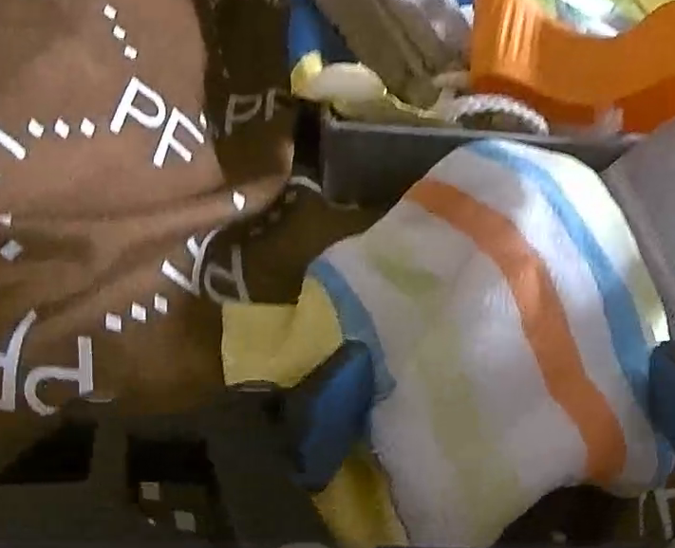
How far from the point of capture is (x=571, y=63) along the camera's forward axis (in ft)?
0.758

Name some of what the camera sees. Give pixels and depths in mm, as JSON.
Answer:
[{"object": "tray", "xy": [369, 168], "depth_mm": 242}, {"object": "striped cloth", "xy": [503, 291], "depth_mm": 159}]

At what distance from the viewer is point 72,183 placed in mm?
170

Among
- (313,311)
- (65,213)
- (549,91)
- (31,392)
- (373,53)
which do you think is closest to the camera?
(31,392)

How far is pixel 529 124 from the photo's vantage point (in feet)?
0.786

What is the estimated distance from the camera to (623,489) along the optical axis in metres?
0.141

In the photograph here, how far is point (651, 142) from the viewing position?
0.236 meters

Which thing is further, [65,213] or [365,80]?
[365,80]

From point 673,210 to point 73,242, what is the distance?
0.187 m

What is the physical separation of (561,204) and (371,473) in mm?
94

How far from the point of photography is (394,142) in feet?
0.770

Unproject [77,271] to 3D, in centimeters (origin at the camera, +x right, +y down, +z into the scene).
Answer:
(-6.1, 0.1, 15.7)

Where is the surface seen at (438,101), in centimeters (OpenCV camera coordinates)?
(3.5, -6.1, 24.6)

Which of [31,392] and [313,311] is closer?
[31,392]

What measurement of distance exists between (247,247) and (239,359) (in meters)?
0.057

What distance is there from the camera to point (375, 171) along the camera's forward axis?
0.797 ft

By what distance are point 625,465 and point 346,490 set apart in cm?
5.8

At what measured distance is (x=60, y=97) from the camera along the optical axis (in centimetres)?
18.6
